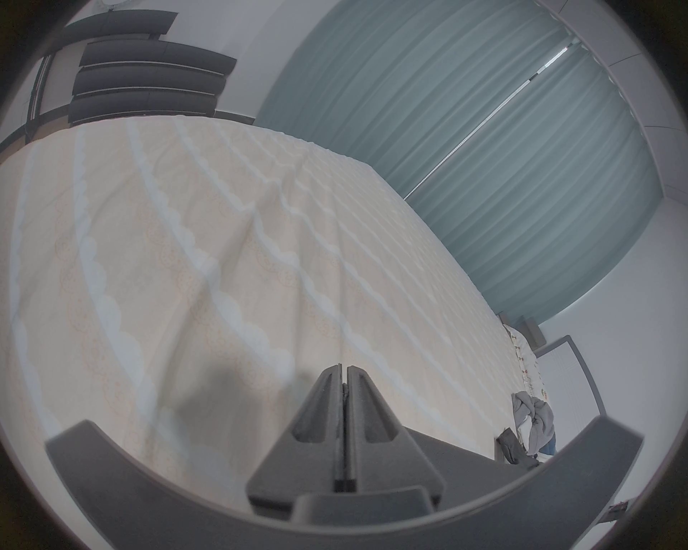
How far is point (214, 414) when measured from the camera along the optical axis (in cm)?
7.6

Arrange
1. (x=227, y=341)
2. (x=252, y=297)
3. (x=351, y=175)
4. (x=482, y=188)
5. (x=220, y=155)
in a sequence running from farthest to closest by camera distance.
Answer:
(x=482, y=188), (x=351, y=175), (x=220, y=155), (x=252, y=297), (x=227, y=341)

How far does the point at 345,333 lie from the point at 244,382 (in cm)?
10.1

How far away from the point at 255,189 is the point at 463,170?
1.44 metres

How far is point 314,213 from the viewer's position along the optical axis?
26.7 cm

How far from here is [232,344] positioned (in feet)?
0.35

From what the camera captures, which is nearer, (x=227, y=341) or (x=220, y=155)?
(x=227, y=341)

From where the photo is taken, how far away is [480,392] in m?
0.28

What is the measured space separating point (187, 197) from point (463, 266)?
1.65 m

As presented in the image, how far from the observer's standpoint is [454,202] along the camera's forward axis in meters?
1.18

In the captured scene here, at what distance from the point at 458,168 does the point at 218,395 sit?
5.153 feet

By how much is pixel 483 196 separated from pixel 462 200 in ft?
0.55

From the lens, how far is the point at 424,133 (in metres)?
1.06

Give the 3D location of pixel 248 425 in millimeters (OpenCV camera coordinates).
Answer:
(-55, 89, 84)

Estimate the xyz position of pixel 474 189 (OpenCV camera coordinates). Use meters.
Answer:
(0.951, -0.613, 1.084)

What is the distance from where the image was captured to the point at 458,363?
0.29m

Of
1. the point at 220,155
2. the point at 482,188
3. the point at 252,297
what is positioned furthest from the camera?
the point at 482,188

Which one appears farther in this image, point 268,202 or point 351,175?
point 351,175

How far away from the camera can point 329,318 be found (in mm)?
173

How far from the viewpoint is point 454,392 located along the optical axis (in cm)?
22.7

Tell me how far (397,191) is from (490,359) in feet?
4.09

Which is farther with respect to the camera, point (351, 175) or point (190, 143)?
point (351, 175)

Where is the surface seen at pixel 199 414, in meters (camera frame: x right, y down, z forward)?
(-0.079, 0.077, 0.071)
